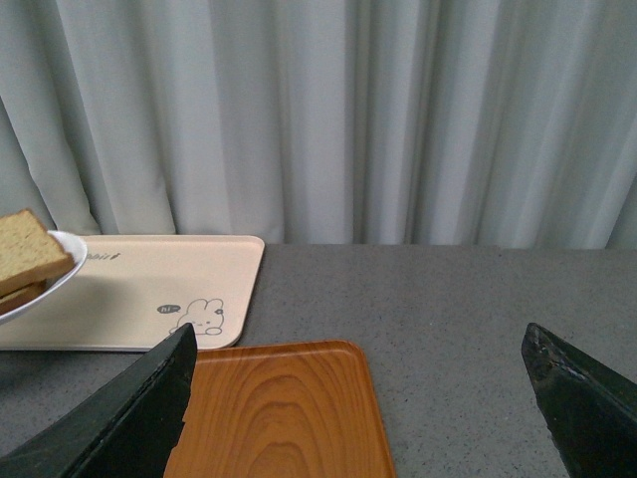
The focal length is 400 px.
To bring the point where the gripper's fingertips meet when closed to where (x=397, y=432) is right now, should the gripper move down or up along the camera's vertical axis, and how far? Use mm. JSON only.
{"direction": "down", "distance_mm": 162}

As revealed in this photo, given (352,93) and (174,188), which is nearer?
(352,93)

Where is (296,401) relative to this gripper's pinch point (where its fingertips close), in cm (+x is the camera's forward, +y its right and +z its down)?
(31.2, -3.2, 14.3)

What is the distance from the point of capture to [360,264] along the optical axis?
0.649 meters

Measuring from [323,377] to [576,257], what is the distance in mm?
493

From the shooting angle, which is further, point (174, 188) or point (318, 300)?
point (174, 188)

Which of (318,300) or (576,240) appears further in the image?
(576,240)

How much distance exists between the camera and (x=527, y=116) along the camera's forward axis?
614 millimetres

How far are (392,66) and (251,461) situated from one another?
20.98 inches

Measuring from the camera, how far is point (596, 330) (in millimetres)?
503

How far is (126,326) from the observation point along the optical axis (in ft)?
1.700

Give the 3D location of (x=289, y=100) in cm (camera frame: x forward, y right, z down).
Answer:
(60.1, -4.6, -21.8)

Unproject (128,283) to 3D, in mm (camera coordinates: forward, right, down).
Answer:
(604, -291, 61)

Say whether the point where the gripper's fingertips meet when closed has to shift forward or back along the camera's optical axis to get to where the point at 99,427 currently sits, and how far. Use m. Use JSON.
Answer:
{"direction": "back", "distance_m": 0.035}

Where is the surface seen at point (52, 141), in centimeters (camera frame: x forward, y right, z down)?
(60.1, -40.9, -15.6)

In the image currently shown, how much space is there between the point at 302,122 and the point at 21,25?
0.394 metres

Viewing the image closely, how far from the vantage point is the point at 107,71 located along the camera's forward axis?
546 millimetres

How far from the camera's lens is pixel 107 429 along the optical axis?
0.065 m

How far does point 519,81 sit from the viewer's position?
1.959ft

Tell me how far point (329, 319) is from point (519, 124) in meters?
0.431

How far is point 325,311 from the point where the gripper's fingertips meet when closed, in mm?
450

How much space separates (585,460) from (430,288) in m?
0.522

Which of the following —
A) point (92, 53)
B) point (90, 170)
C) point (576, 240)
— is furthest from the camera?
point (576, 240)

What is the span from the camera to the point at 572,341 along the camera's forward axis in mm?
488

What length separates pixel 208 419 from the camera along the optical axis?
39.6cm

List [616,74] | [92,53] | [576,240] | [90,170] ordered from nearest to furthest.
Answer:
[92,53] → [616,74] → [90,170] → [576,240]

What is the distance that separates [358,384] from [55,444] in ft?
1.303
